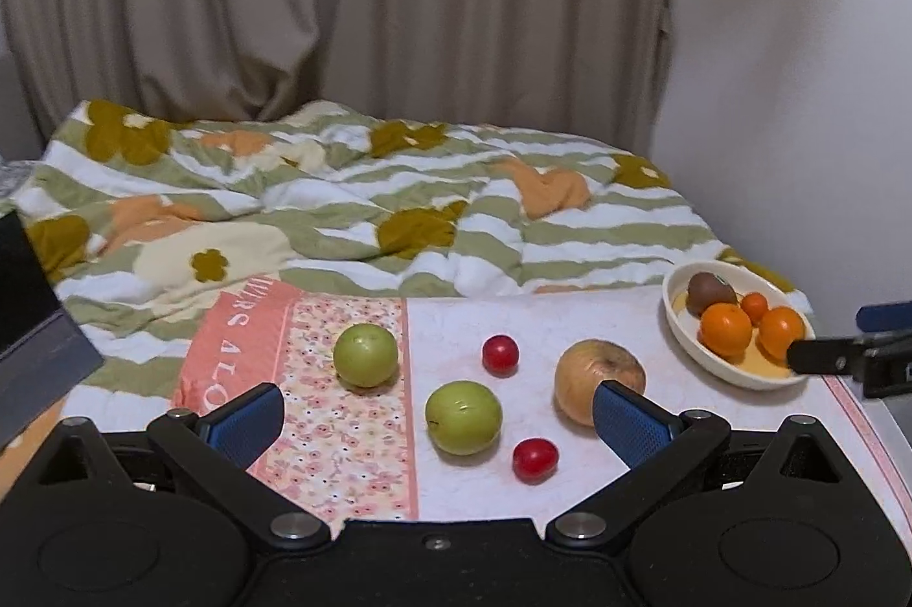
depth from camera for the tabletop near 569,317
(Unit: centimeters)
approx. 47.2 cm
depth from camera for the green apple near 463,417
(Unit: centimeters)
approx. 31.8 cm
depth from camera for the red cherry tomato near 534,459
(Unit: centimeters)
approx. 31.6 cm
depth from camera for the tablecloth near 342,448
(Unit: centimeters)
approx. 33.5 cm
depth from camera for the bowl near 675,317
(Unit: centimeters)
approx. 43.0 cm
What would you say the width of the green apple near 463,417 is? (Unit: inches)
approx. 2.1 in
